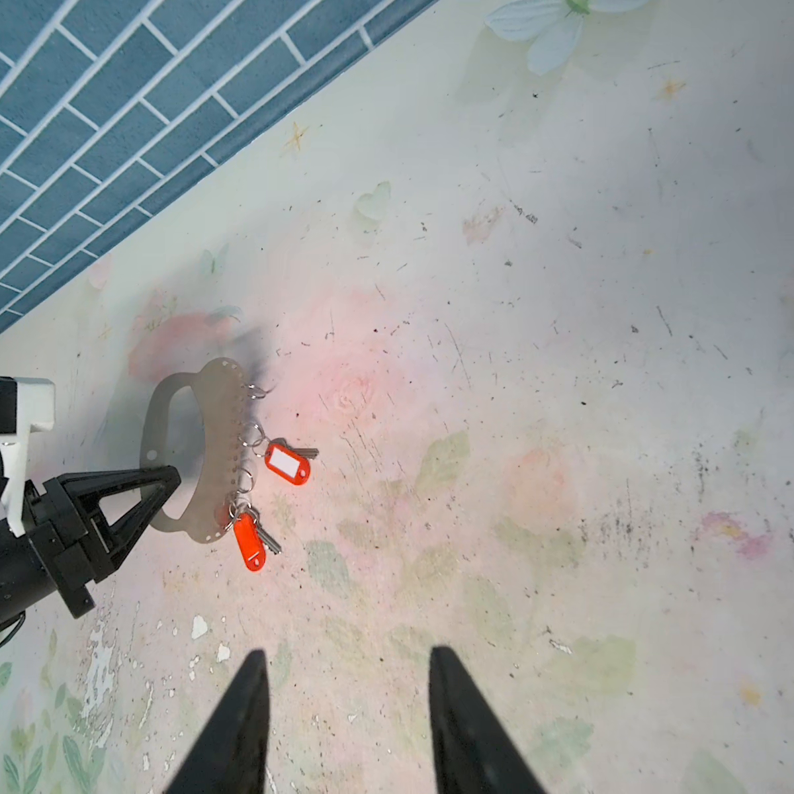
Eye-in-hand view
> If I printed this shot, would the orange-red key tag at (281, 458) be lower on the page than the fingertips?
no
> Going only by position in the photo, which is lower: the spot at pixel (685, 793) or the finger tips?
the spot at pixel (685, 793)
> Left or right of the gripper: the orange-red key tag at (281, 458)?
left
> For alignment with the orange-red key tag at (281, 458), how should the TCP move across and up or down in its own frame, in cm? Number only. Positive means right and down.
(-5, 11)
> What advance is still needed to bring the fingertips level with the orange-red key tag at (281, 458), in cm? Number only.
26
